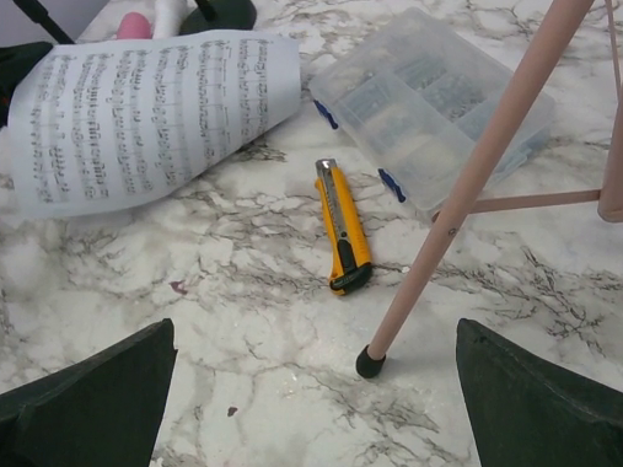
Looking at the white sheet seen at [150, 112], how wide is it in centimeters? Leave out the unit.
17.0
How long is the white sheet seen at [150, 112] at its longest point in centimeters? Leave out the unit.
29.9
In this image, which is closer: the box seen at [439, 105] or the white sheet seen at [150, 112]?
box
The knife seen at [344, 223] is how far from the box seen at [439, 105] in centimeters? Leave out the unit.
13.1
